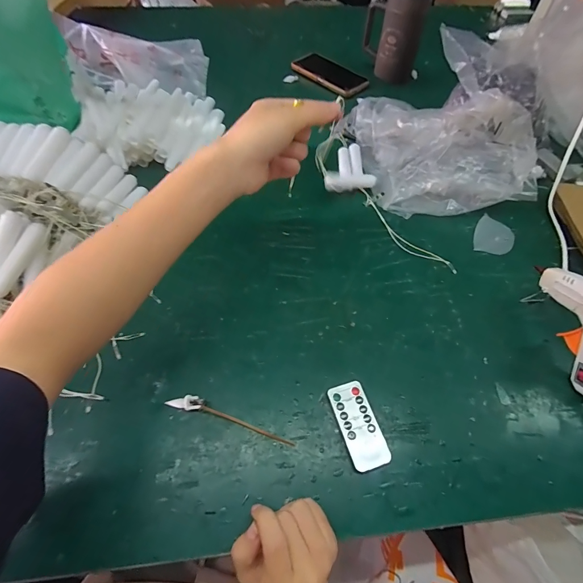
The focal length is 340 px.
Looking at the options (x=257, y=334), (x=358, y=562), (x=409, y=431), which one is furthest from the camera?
(x=358, y=562)

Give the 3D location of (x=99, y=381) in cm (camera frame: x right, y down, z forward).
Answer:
(-20.9, 9.8, 36.5)

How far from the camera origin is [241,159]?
27.5 centimetres

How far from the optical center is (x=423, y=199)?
53.2 centimetres

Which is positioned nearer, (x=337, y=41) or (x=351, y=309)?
(x=351, y=309)

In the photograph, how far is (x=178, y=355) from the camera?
15.31 inches

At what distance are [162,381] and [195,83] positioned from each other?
60.0cm

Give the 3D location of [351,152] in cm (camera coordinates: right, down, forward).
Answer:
(10.4, -24.3, 58.4)

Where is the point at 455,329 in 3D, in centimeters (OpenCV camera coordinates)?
(20.3, 4.7, 41.4)

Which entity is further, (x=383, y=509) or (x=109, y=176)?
(x=109, y=176)

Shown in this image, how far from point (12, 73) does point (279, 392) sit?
575 millimetres

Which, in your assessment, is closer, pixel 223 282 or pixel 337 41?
pixel 223 282

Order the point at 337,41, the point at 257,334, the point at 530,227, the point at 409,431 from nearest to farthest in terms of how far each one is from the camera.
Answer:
the point at 409,431 < the point at 257,334 < the point at 530,227 < the point at 337,41

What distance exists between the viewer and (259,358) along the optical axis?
1.262ft

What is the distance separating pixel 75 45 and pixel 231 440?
0.804 m

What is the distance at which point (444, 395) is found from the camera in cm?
37.1

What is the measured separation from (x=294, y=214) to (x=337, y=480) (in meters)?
0.358

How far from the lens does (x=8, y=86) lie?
1.576 feet

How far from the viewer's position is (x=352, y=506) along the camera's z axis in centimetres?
31.1

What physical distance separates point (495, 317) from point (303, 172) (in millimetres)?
365

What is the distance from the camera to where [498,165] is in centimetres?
50.0

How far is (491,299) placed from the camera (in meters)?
0.439

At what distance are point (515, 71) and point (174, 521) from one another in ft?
2.469
